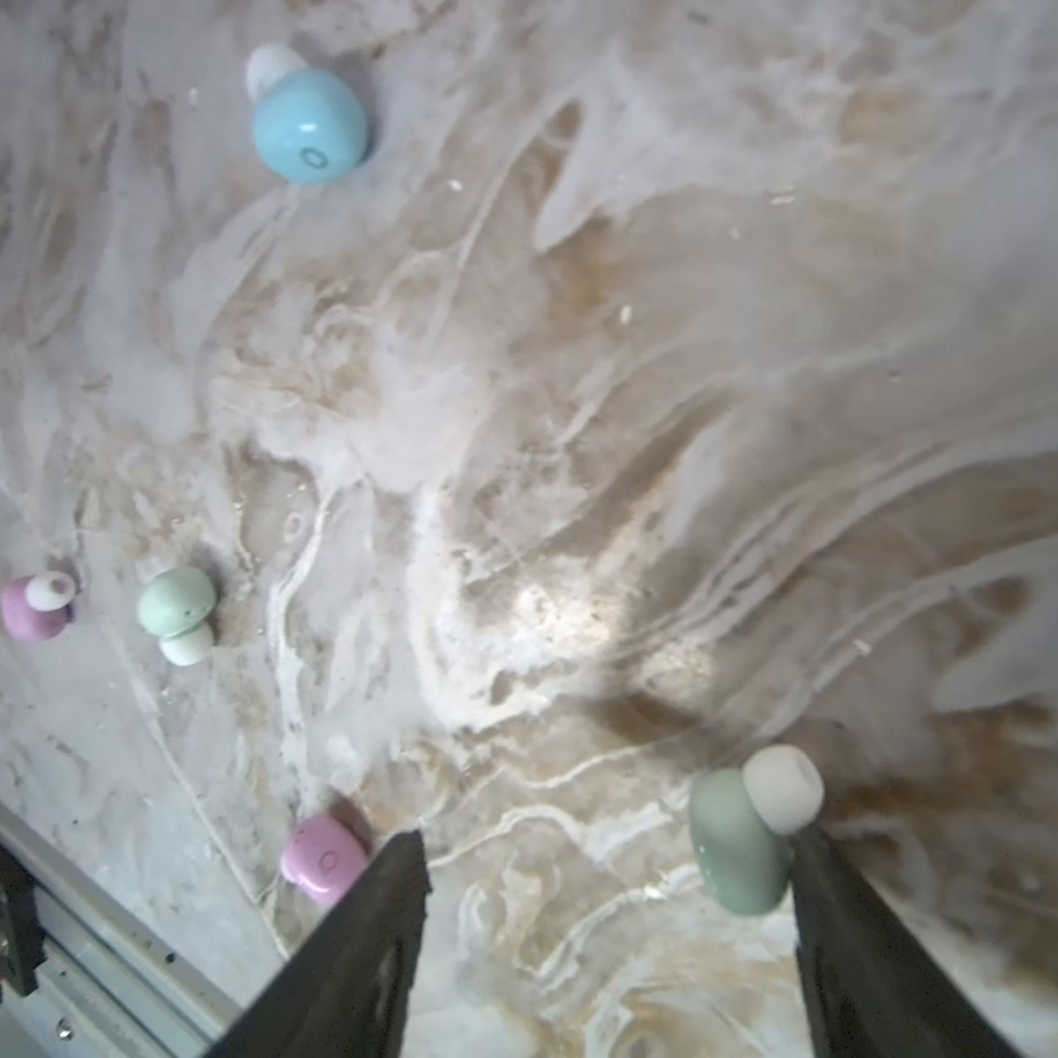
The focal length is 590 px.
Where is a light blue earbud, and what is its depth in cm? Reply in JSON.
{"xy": [313, 122], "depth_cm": 10.3}
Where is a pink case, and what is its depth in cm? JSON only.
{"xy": [324, 857], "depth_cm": 14.9}
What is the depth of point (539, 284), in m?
0.10
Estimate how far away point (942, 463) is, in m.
0.08
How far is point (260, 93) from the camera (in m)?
0.11
